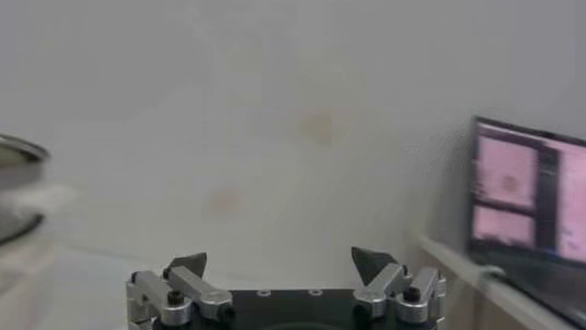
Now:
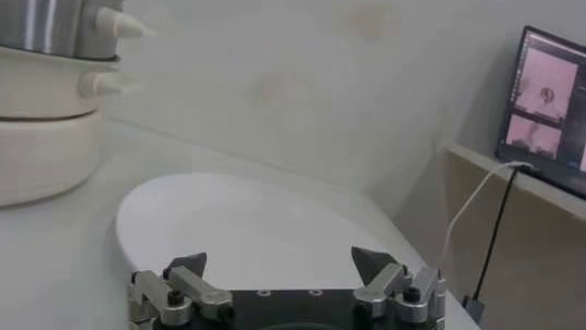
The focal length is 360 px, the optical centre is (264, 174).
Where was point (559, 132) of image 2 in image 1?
[530, 219]
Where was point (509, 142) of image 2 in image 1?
[479, 236]
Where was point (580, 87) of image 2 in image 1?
[541, 171]
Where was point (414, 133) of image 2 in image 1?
[383, 229]
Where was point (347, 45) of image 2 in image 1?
[300, 151]
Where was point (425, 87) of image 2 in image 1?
[386, 183]
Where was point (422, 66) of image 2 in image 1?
[379, 163]
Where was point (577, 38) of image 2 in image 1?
[529, 121]
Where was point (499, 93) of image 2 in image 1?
[463, 180]
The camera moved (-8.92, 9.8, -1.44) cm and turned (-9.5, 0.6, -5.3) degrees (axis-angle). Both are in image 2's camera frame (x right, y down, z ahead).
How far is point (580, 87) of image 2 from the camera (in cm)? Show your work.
Match in image 1: (541, 171)
Lens distortion: small
Corrected for the turn = (541, 171) rotated by (9.5, -0.6, 5.3) degrees = (539, 137)
Shift in y = 137 - 87 = 50 px
Pixels from centre = 137 - 174 = -37 px
Depth = (focal length * move down - pixels from centre * move ahead) / shift = (360 * 9.8 - (-37) * (-1.44)) / 50 = (3528 - 53.28) / 50 = 3474.72 / 50 = 69.5 cm
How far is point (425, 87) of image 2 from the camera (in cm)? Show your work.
Match in image 1: (386, 183)
Lens distortion: small
Corrected for the turn = (386, 183) rotated by (9.5, -0.6, 5.3) degrees = (384, 134)
Shift in y = 134 - 87 = 47 px
Pixels from centre = 134 - 174 = -40 px
Depth = (focal length * move down - pixels from centre * move ahead) / shift = (360 * 9.8 - (-40) * (-1.44)) / 47 = (3528 - 57.6) / 47 = 3470.4 / 47 = 73.8 cm
